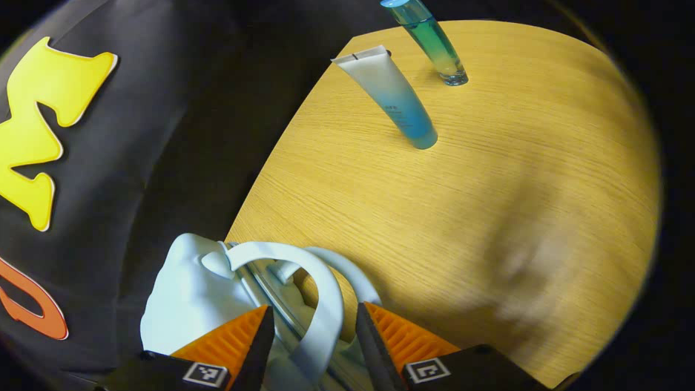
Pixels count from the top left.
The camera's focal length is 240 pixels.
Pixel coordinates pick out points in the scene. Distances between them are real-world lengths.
the spot at <342, 215> / the spot at <433, 93> distance: 22.9 centimetres
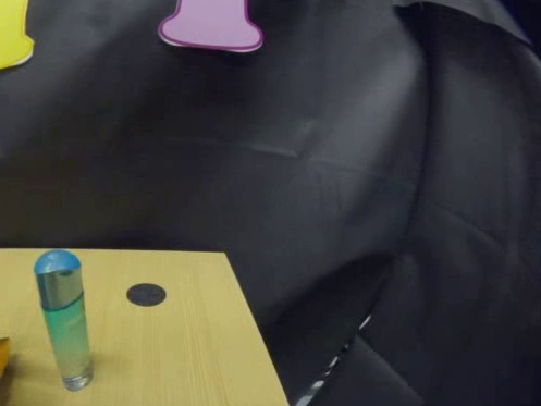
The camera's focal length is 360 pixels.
the spot at <162, 259> / the spot at <146, 401> distance: 31.2 centimetres
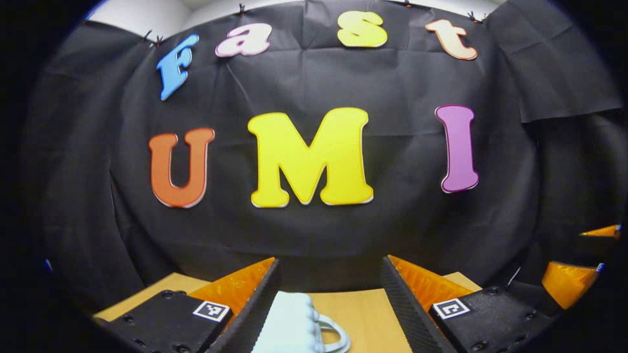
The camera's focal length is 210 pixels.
the spot at <232, 265> / the spot at <433, 93> distance: 92.2 centimetres
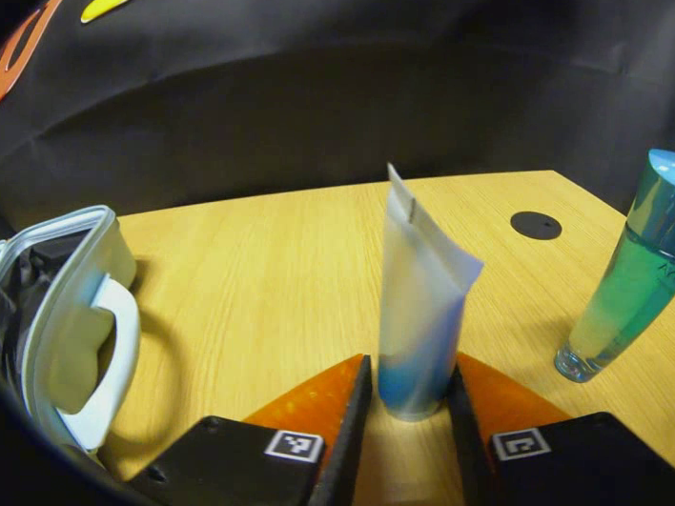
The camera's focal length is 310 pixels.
the upright tube at pixel <420, 309> / the blue-capped bottle at pixel <636, 267> distance: 8.2 centimetres
